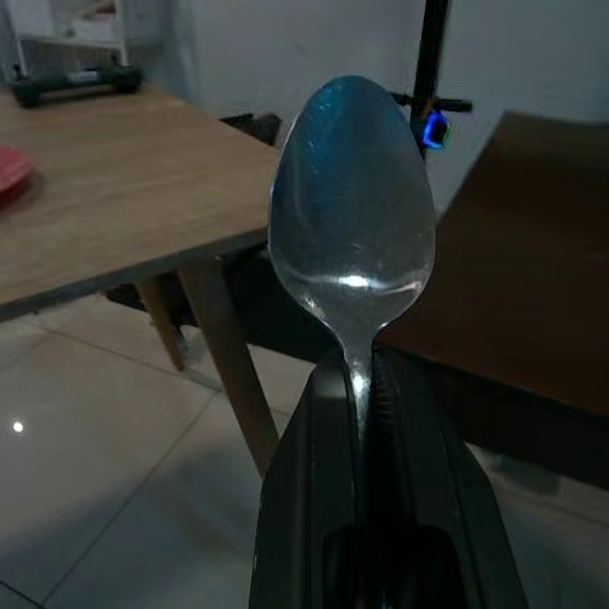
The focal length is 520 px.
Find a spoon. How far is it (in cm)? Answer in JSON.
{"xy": [352, 221], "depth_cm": 12.0}
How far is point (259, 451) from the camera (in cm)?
71.0
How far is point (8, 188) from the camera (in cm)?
52.3
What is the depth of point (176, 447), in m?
1.056
